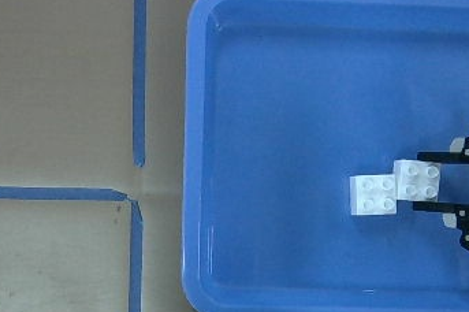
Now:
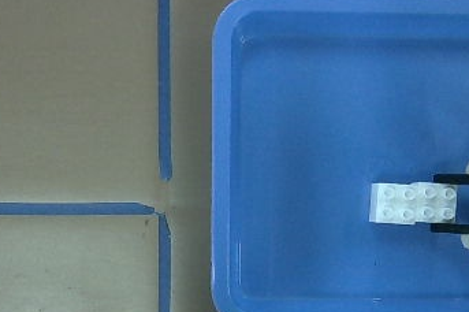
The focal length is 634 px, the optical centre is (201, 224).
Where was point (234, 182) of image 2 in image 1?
[207, 170]
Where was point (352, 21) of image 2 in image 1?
[329, 10]
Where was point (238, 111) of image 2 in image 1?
[213, 99]
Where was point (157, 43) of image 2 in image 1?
[134, 28]
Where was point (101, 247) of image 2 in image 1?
[73, 232]
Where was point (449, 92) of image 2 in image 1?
[425, 85]
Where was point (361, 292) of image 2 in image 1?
[333, 283]
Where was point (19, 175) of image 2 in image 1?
out of view
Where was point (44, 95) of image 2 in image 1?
[18, 78]
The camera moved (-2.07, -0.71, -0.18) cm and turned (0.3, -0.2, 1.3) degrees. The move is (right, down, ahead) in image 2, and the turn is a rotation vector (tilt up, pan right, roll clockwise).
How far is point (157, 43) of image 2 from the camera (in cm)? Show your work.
In image 1: (134, 28)
Lens distortion: small
With the camera's turn undone = (134, 28) rotated by (-0.3, 0.2, -1.3) degrees = (132, 33)
Disparity in x = 132 − 157 = -25 px
Pixels from centre = 132 − 201 = -69 px
Depth = (focal length × move right − pixels from centre × move ahead) / disparity = (634 × (-2.07) − (-69) × (-0.18)) / (-25) = (-1312.38 − 12.42) / (-25) = -1324.8 / (-25) = 53.0 cm
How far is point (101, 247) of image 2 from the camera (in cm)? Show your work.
In image 1: (73, 232)
Lens distortion: small
With the camera's turn undone = (73, 232) rotated by (-0.3, 0.2, -1.3) degrees = (76, 238)
Disparity in x = 76 − 101 = -25 px
Pixels from centre = 76 − 201 = -125 px
Depth = (focal length × move right − pixels from centre × move ahead) / disparity = (634 × (-2.07) − (-125) × (-0.18)) / (-25) = (-1312.38 − 22.5) / (-25) = -1334.88 / (-25) = 53.4 cm
